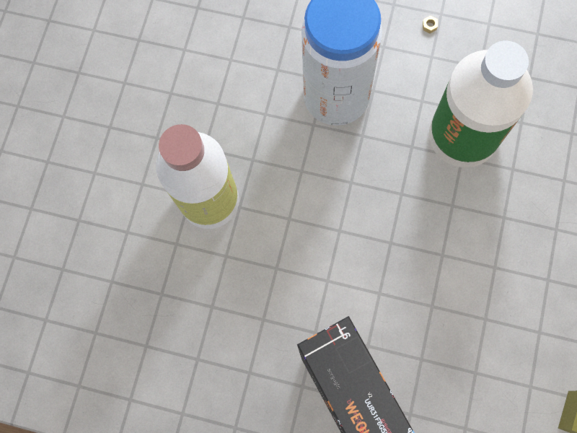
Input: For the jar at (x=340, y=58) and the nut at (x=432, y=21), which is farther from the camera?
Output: nut
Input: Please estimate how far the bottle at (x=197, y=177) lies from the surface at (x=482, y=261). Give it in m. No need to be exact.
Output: 0.26
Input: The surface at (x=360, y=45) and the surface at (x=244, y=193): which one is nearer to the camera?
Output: surface at (x=360, y=45)
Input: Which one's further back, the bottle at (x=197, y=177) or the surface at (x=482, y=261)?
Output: surface at (x=482, y=261)
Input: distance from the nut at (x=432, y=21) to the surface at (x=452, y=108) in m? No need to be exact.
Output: 0.15
